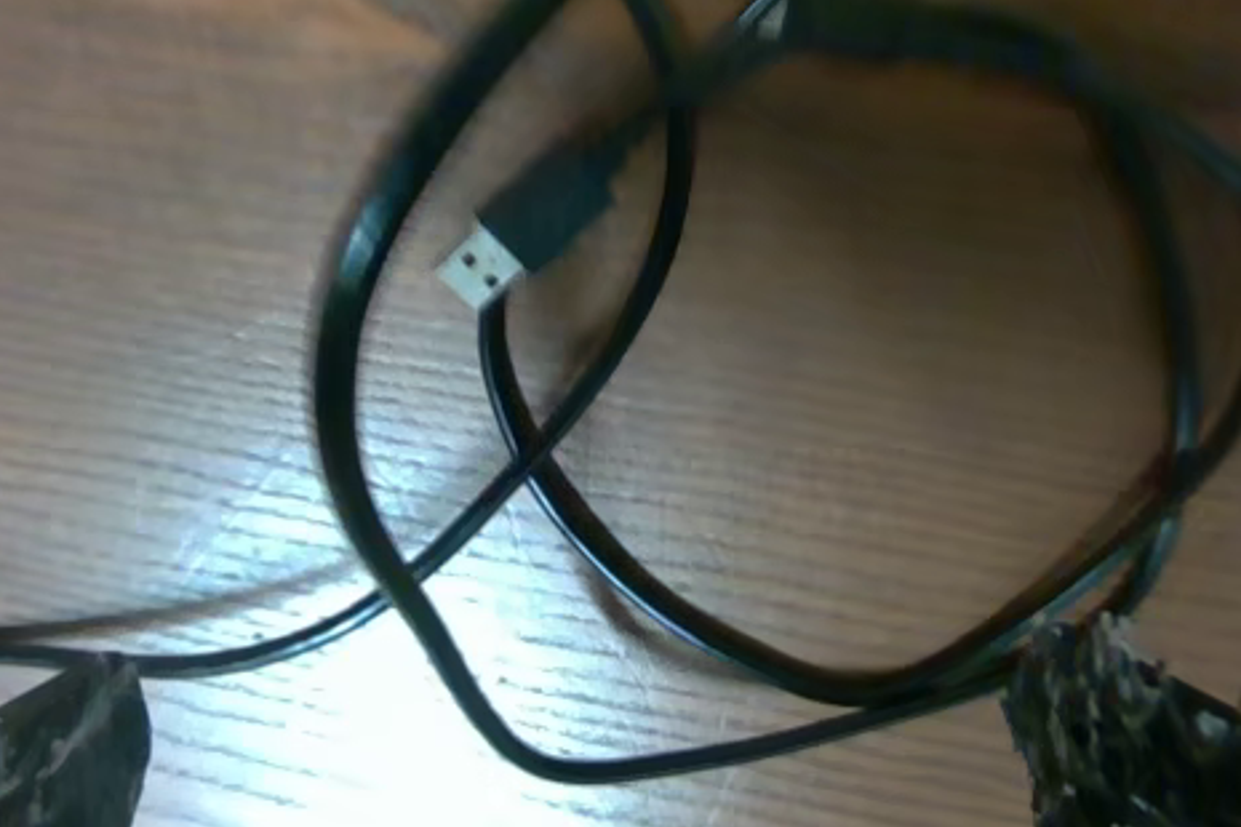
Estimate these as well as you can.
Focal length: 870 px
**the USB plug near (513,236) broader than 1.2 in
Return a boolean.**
False

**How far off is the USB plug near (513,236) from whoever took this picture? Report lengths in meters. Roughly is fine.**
0.16

